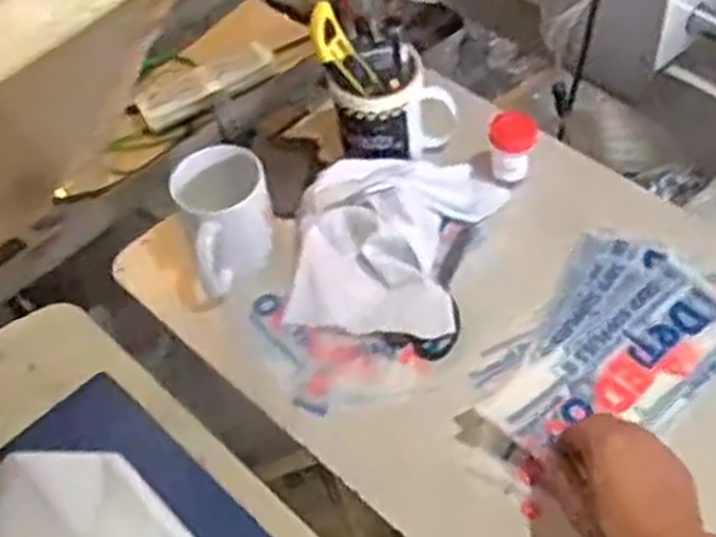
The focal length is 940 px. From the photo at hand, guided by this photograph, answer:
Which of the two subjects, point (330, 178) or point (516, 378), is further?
point (330, 178)

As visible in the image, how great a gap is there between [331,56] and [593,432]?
38.8 centimetres

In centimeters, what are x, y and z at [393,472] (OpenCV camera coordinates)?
(2.7, 15.5, 71.7)

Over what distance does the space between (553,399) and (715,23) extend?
19.48 inches

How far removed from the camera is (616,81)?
3.439 ft

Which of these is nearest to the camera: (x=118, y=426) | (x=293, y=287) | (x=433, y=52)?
(x=118, y=426)

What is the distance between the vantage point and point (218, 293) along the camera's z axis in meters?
0.81

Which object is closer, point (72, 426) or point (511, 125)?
point (72, 426)

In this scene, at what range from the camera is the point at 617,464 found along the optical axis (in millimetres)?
605

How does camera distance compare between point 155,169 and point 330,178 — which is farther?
point 155,169

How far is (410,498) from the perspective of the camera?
27.78 inches

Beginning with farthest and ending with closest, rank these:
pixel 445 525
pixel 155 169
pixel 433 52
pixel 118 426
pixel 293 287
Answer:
pixel 433 52
pixel 155 169
pixel 293 287
pixel 445 525
pixel 118 426

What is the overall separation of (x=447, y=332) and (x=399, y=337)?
41mm

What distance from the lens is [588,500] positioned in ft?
2.00

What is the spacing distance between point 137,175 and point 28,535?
0.45 m

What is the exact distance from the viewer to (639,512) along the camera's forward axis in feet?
1.90

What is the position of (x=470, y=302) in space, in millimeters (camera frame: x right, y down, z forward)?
(98, 30, 820)

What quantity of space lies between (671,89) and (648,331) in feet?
1.23

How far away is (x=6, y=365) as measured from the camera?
81.3 cm

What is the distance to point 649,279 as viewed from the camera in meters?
0.81

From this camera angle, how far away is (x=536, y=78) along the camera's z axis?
156.7cm

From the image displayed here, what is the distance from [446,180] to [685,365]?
0.28 m

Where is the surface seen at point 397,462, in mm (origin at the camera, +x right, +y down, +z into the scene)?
(31, 149, 722)
